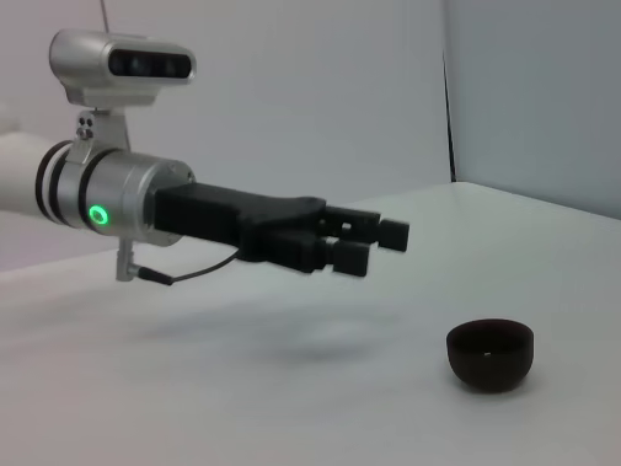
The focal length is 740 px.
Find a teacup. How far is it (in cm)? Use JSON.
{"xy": [491, 352], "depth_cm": 45.1}
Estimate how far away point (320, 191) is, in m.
0.909
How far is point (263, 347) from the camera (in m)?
0.519
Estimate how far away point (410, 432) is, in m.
0.394
